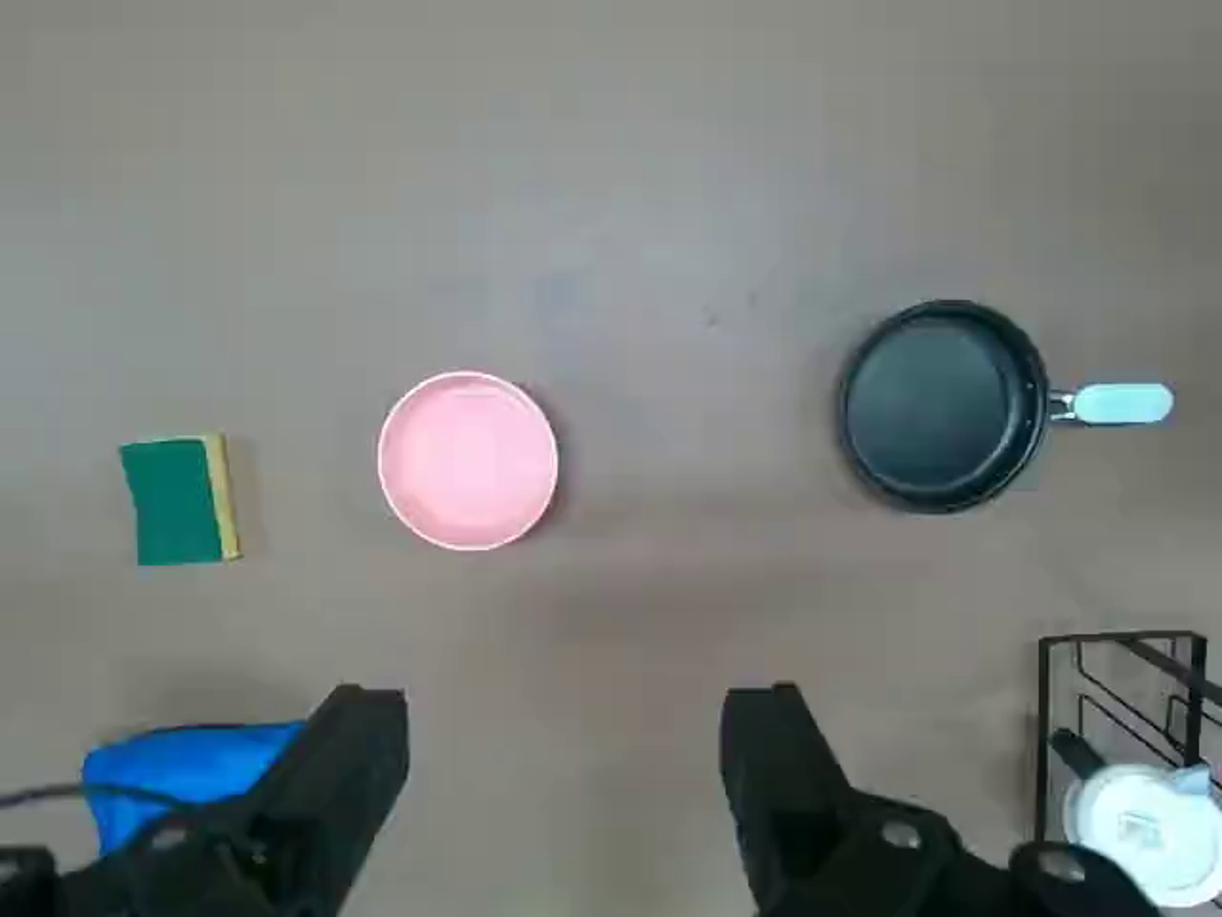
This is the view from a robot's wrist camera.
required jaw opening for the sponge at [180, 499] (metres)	0.07
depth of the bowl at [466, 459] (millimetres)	586
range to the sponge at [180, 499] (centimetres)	59
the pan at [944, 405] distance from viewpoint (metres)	0.59
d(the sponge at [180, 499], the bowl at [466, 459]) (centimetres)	23
